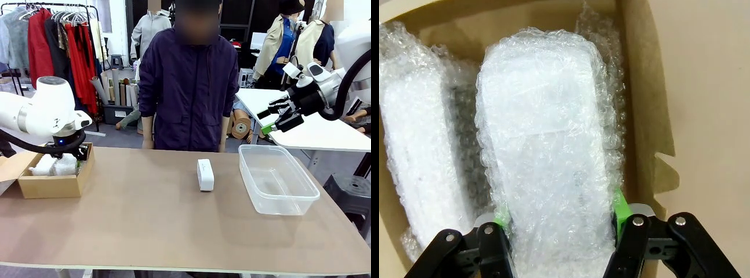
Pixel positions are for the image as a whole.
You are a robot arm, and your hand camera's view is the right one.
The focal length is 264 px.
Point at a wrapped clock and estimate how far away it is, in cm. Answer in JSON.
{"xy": [539, 149], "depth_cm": 10.5}
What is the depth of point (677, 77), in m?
0.19
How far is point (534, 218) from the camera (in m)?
0.11
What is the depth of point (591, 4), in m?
0.19
